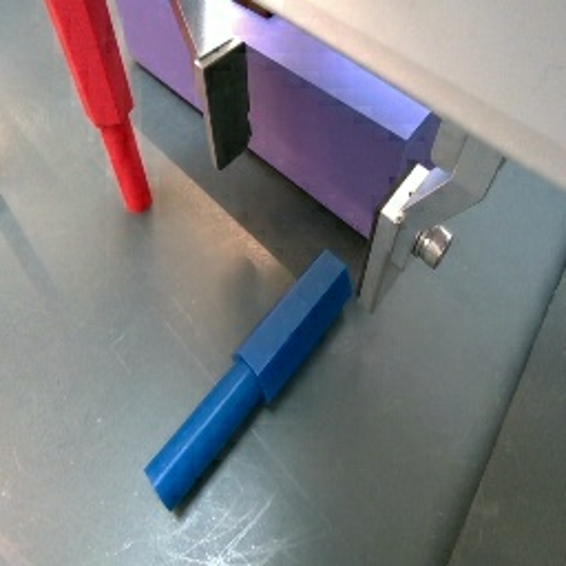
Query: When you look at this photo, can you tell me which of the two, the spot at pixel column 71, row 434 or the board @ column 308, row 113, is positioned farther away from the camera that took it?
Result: board @ column 308, row 113
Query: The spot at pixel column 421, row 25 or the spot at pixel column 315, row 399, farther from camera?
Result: spot at pixel column 315, row 399
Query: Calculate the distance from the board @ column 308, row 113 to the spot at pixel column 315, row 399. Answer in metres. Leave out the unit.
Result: 0.101
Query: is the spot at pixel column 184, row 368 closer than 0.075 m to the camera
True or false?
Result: False.
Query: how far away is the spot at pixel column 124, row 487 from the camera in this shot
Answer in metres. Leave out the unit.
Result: 0.130
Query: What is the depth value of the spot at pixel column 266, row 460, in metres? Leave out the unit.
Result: 0.134
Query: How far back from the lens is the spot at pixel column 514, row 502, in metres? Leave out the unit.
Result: 0.111
